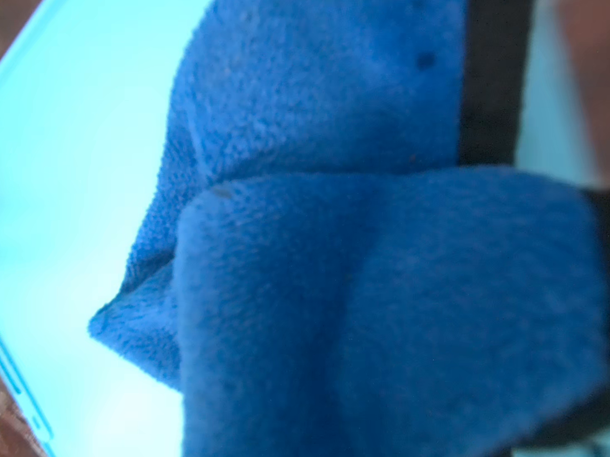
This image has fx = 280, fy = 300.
(1) Taking 7 cm as the threshold, is pixel x=1, y=300 beyond it from the camera? Answer yes or no.
Solution: yes
(2) Taking 20 cm as the threshold, is pixel x=69, y=207 beyond it from the camera? Answer yes or no.
Solution: no
(3) Taking 5.7 cm as the threshold, is pixel x=72, y=145 beyond it from the camera? Answer yes or no.
Solution: yes
(4) Taking 6 cm as the threshold, is pixel x=29, y=229 beyond it from the camera? Answer yes or no.
Solution: yes
(5) Taking 4.8 cm as the threshold, is pixel x=534, y=91 beyond it from the camera? Answer yes or no.
Solution: yes
